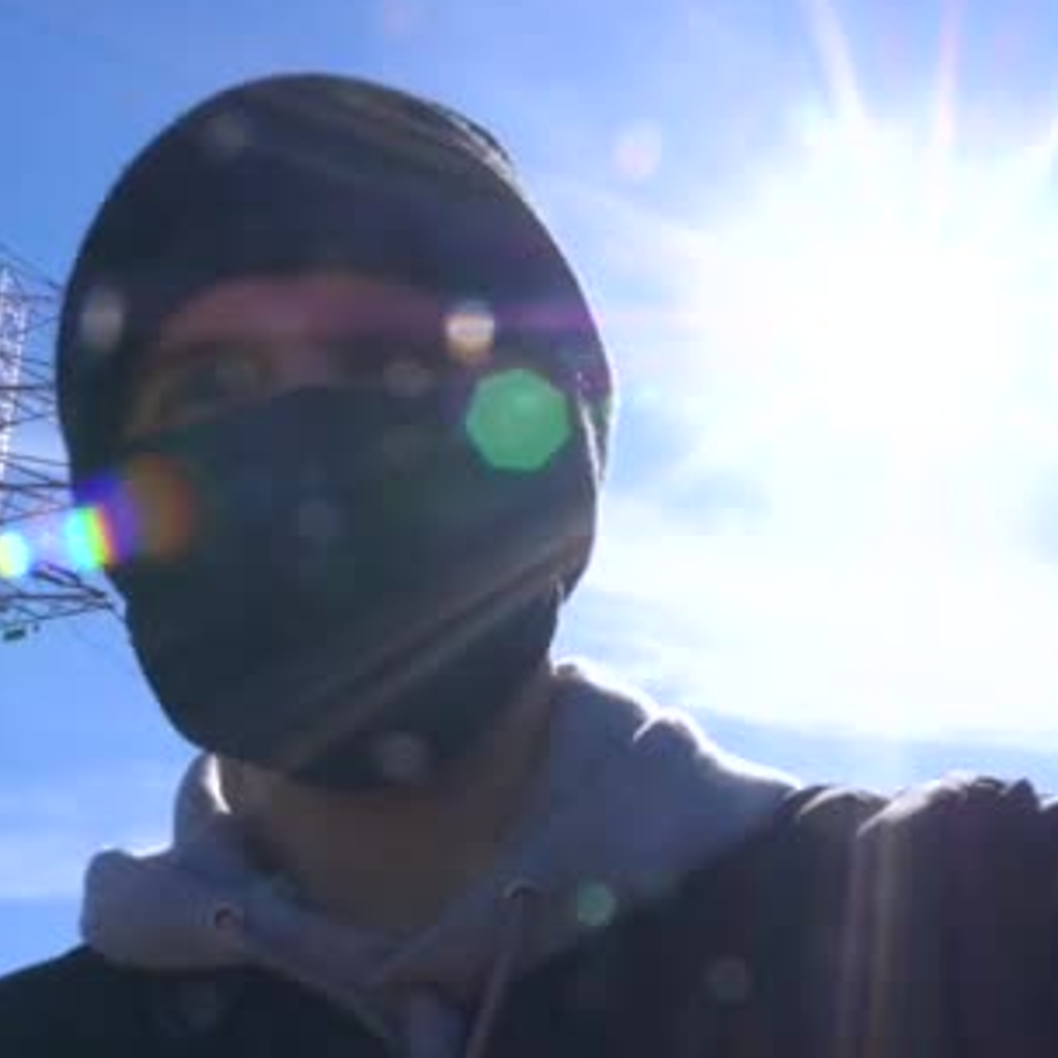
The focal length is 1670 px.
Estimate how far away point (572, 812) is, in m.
0.556
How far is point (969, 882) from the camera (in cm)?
46.9
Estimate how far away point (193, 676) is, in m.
0.610
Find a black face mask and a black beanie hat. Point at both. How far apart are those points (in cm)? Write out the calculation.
Black face mask: pixel (346, 575), depth ≈ 61.1 cm
Black beanie hat: pixel (314, 220), depth ≈ 61.4 cm
Difference in the image plane ≈ 13.1 cm
Depth difference = 61.4 - 61.1 = 0.3 cm
Straight-line distance = √(difference in the image plane² + depth difference²) = √(13.1² + 0.3²) = 13.1 cm
